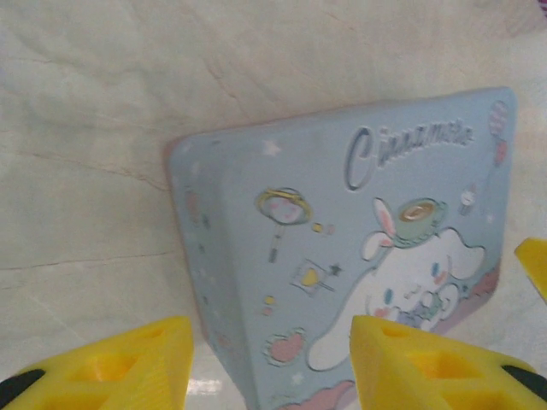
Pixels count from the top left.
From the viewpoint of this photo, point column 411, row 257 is 15.6 cm away.
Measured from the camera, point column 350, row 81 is 21.3 cm away.
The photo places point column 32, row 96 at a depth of 13.2 cm.
